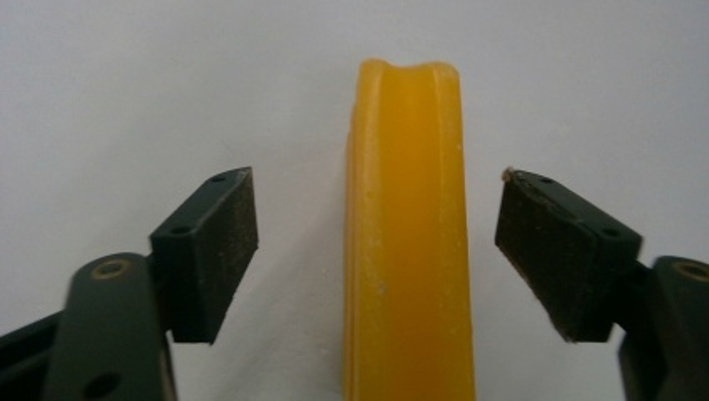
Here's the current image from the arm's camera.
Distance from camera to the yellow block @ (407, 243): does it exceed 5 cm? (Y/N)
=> Y
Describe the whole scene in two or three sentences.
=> A long yellow-orange object with a shallow groove along it extends up from the bottom edge of the photo. Two black gripper fingers are open on either side of it. The background is a plain, pale grey-white surface.
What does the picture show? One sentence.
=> A yellow-orange block-like object sits between two dark gripper fingers against a plain pale surface.
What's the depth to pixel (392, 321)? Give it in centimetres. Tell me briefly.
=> Somewhere near 8.7 cm.
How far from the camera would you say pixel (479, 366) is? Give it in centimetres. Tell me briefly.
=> Looks like 15.1 cm.
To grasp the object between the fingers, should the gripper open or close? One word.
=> Close
